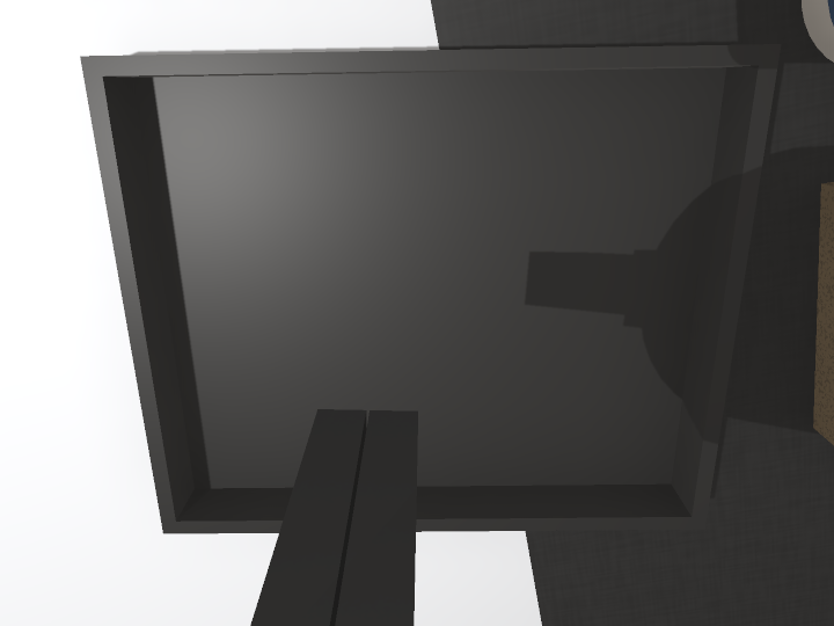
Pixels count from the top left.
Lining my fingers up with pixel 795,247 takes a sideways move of 15 cm right.
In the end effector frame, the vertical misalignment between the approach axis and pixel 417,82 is 7 cm up.
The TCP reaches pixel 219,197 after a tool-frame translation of 6 cm left, 3 cm up and 12 cm forward.
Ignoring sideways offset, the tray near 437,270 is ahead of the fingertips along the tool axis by 12 cm.
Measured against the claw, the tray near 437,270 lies right.
